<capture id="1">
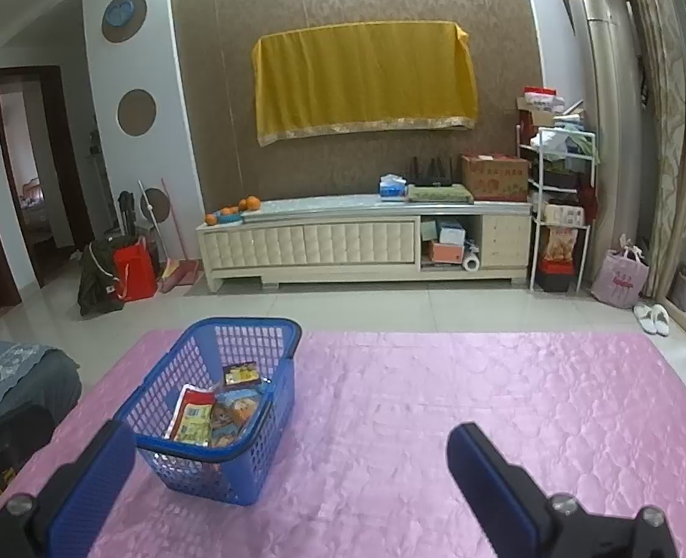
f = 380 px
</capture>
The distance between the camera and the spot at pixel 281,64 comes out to 1.66 metres.
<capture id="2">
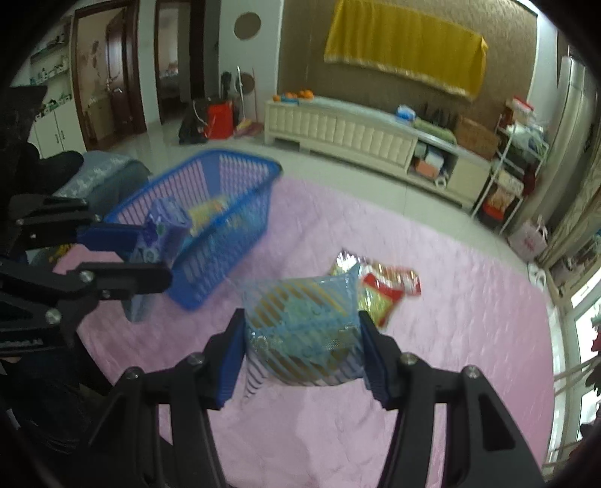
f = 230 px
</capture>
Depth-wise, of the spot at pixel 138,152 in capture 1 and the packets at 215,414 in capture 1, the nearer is the packets at 215,414 in capture 1.
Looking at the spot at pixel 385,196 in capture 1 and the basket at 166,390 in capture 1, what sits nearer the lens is the basket at 166,390 in capture 1.
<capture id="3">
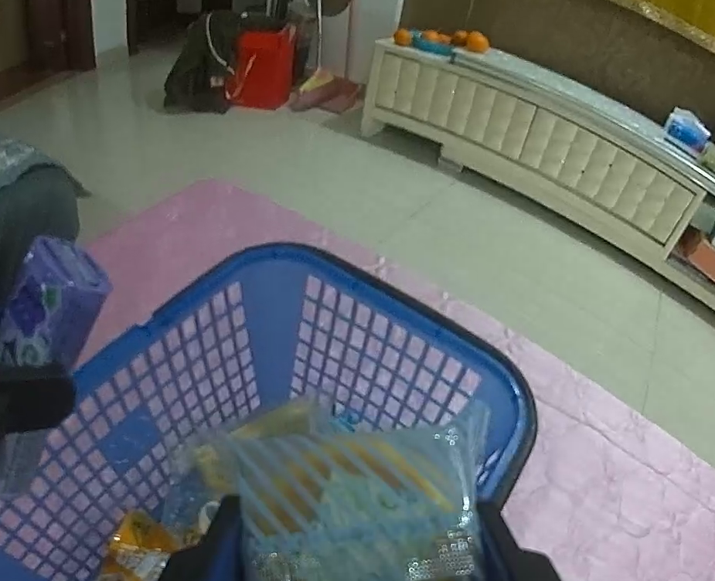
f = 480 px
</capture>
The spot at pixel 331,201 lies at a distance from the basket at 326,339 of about 1.06 metres.
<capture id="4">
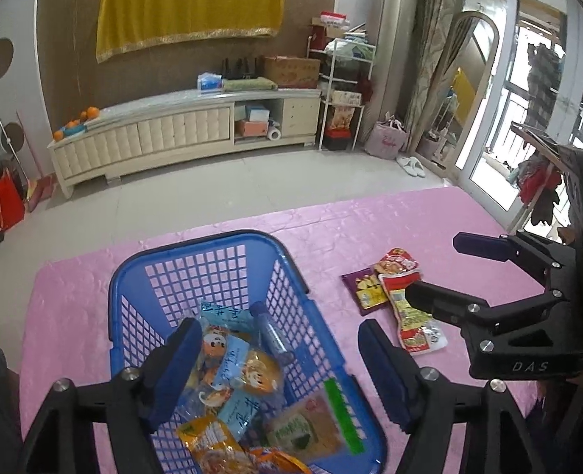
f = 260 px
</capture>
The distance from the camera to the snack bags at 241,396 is 0.21 metres.
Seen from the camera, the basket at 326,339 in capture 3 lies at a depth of 0.26 metres.
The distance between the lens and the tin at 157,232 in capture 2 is 0.10 metres.
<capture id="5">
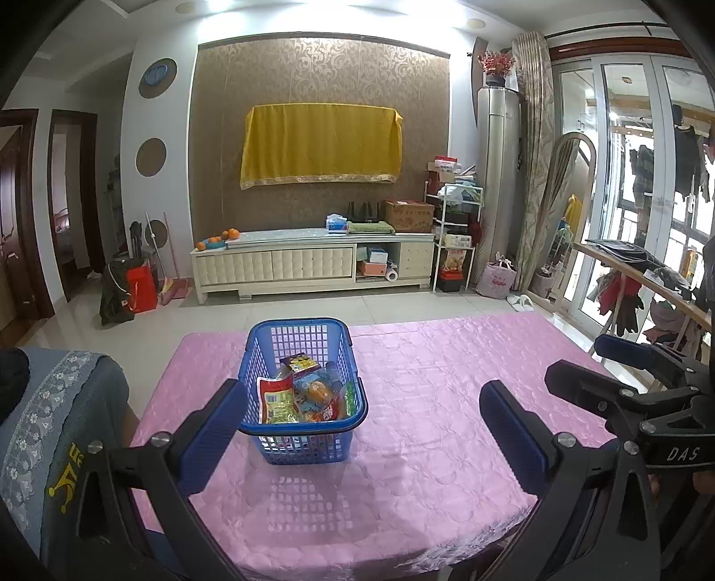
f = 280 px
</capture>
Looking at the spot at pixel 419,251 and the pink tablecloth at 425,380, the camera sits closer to the pink tablecloth at 425,380.
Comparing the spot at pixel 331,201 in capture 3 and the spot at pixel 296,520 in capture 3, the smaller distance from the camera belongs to the spot at pixel 296,520 in capture 3.
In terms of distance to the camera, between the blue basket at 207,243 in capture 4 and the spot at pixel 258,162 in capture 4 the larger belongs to the spot at pixel 258,162 in capture 4.
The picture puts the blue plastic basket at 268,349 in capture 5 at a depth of 0.48 metres.
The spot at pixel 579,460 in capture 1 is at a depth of 0.36 metres.
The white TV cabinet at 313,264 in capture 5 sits 1.70 metres from the camera.
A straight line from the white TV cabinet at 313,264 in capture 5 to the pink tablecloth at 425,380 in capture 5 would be 1.32 metres long.
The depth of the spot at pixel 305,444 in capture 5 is 0.31 metres.
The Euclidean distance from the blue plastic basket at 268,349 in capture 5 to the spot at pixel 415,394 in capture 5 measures 0.28 metres.
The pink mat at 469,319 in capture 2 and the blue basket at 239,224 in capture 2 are 0.40 metres apart.
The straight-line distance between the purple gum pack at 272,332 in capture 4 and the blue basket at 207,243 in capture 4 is 0.11 metres.
